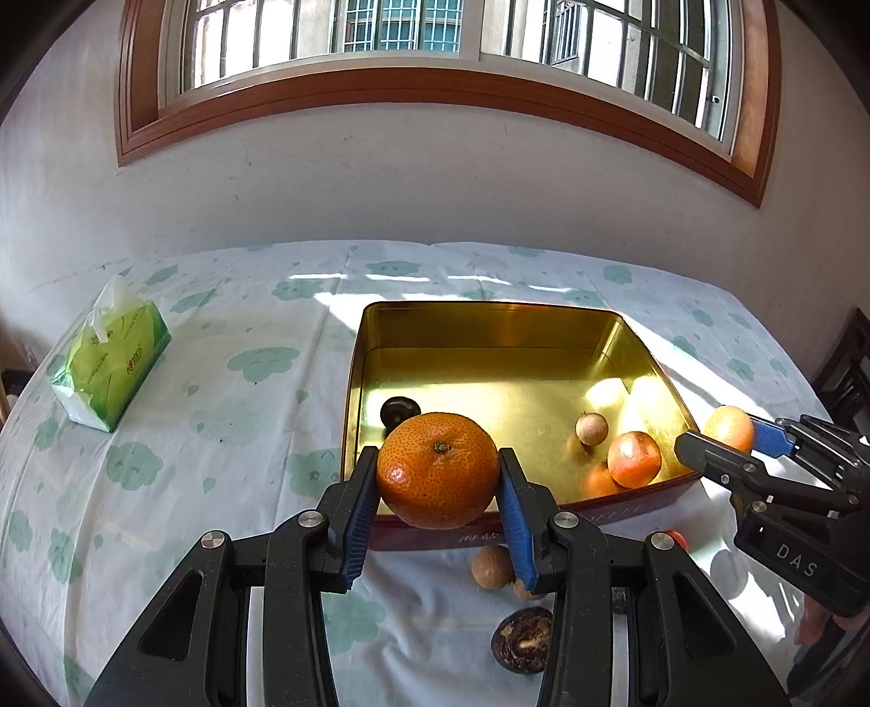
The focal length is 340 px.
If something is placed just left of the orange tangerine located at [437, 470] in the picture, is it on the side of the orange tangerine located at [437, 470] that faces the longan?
no
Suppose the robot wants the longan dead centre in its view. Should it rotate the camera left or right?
right
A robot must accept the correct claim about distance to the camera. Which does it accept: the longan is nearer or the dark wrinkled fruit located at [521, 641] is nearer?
the dark wrinkled fruit is nearer
